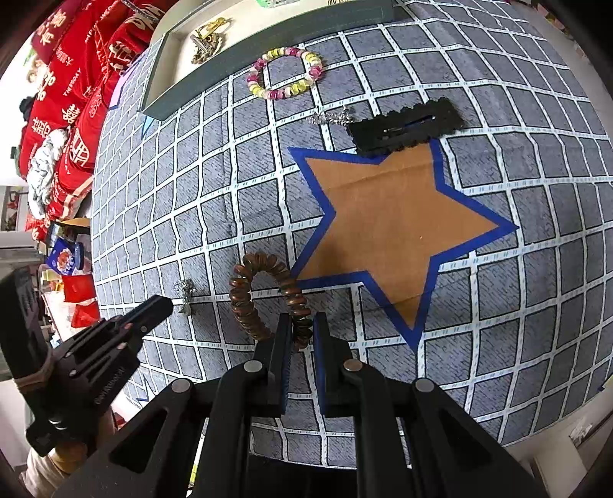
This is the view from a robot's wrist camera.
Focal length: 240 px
What's the distance to the black hair clip at (405, 126) from the camera position? Answer in cm. Reply in plain English.
Answer:
12.5 cm, roughly.
Is it the spot at pixel (251, 232) or the spot at pixel (474, 290) that's closer to the camera? Reply in plain English.
Answer:
It's the spot at pixel (474, 290).
Please tell me the depth of the spot at pixel (194, 319) as seen from the camera. Answer in cm. Reply in plain English.
Answer:
Maybe 20.3 cm.
Am I right that the spot at pixel (125, 199) is closer to the camera than the spot at pixel (320, 346), or not? True or false?
Answer:
False.
What's the z-distance of the spot at pixel (276, 245) from the camera? Answer in cm. Reply in plain English.
Answer:
Roughly 16.6 cm.
What is the distance between the spot at pixel (474, 290) and the black hair clip at (405, 126), measured point to point? Answer in cm. Reply in plain English.
Answer:
It comes to 11.4 cm.
Distance of the spot at pixel (116, 134) from the lens? Answer in cm. Reply in plain English.
Answer:
The depth is 28.6 cm.
